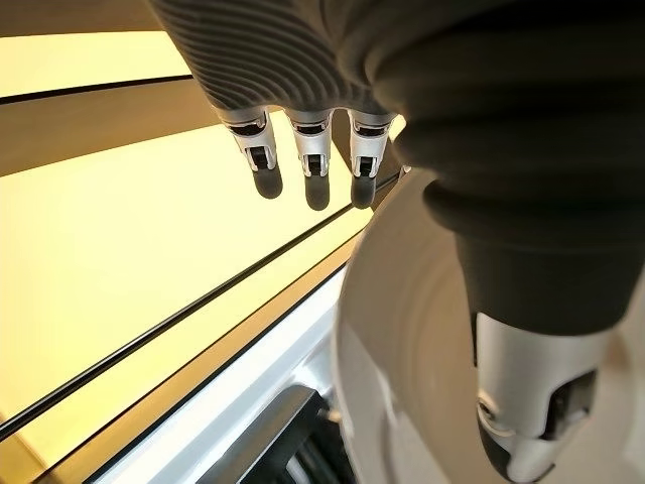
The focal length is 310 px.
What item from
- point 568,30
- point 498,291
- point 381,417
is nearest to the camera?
point 568,30

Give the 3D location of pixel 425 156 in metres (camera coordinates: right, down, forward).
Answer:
(0.019, -0.020, 0.062)

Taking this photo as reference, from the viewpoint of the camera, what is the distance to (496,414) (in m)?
0.09

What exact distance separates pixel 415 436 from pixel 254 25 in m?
0.18

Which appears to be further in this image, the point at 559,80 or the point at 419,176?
the point at 419,176

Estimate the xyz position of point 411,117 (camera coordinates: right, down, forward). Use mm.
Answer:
(16, -27, 61)

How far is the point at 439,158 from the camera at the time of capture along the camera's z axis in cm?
6.0

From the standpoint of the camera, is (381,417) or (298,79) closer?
(298,79)

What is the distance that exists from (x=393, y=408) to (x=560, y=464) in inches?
4.09

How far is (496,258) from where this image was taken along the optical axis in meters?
0.07

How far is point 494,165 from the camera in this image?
5.5 centimetres

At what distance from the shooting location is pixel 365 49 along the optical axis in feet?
0.18

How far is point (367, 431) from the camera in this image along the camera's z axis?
14.5cm

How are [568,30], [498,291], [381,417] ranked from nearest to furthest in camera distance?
[568,30], [498,291], [381,417]

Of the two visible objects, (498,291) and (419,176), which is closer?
(498,291)

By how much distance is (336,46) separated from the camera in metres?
0.06

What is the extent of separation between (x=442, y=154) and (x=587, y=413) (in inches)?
2.91

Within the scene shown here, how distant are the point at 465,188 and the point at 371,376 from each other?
12.4 cm

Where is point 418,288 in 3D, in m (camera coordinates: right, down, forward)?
(0.051, 0.017, 0.184)

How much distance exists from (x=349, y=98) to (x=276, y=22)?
29 millimetres

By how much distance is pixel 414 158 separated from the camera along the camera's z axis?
6.5 cm

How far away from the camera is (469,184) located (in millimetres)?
60

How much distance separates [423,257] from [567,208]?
0.418 feet
